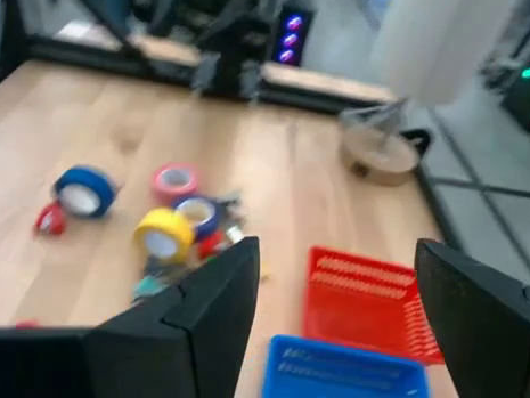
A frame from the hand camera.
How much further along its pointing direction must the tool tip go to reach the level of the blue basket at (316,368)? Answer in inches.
Approximately 7.3 inches.
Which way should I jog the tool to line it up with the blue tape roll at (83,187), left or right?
Confirmed: left.
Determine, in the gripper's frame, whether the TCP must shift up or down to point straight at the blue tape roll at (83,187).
It's down in the gripper's frame.
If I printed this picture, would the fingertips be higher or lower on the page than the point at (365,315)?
In the picture, the fingertips appear higher than the point at (365,315).
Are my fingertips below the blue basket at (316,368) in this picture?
No.
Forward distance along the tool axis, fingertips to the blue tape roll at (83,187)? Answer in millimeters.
About 290 millimeters, forward only.
